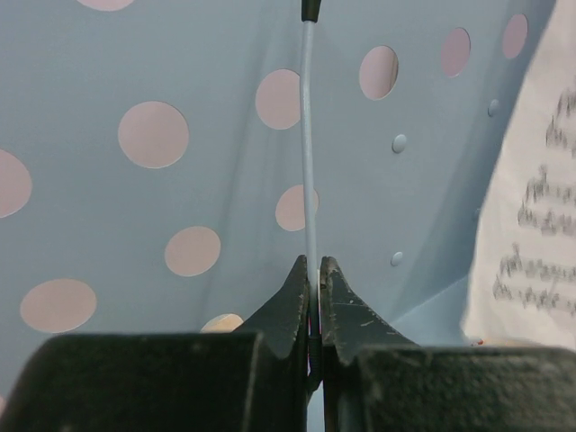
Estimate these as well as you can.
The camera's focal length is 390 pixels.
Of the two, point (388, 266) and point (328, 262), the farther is point (388, 266).
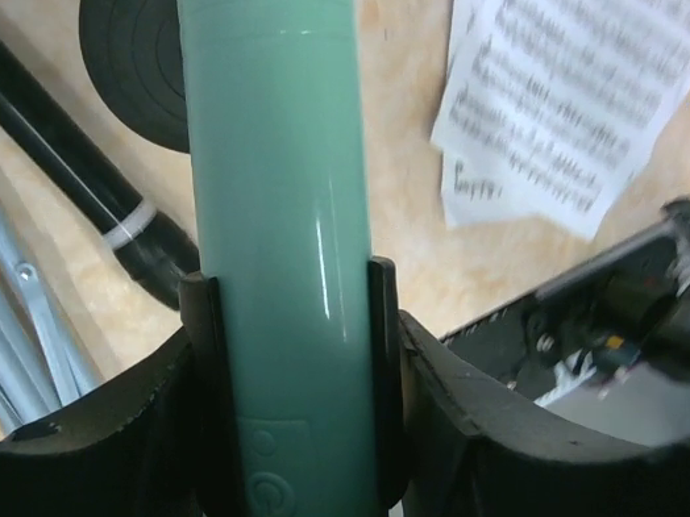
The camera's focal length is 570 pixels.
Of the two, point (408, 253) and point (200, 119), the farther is point (408, 253).
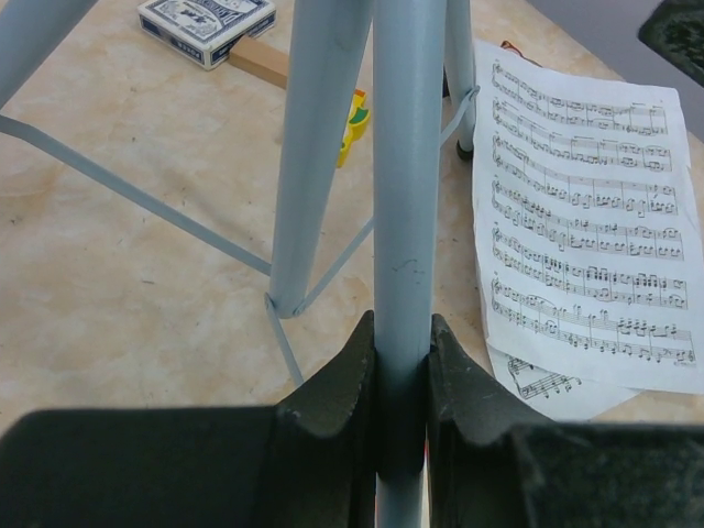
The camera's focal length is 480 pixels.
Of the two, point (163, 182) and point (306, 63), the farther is point (163, 182).
